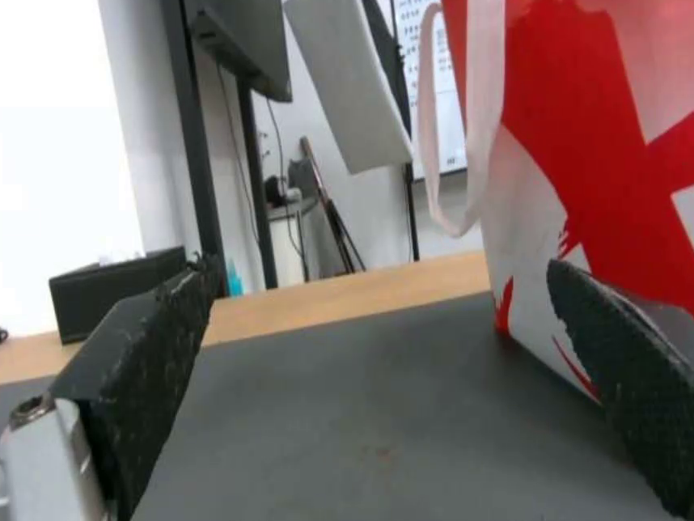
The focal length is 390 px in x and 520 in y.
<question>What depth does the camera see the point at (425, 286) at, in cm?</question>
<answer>The point at (425, 286) sits about 64.0 cm away.</answer>
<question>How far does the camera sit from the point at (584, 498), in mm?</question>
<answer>The camera is 229 mm from the point at (584, 498).</answer>
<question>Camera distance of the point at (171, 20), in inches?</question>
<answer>34.7 in.</answer>
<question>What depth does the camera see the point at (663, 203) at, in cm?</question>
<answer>Its depth is about 19.4 cm.</answer>
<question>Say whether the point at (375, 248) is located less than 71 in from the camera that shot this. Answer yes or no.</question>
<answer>No.</answer>
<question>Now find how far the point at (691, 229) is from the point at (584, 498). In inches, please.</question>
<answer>Around 5.0 in, point to point.</answer>
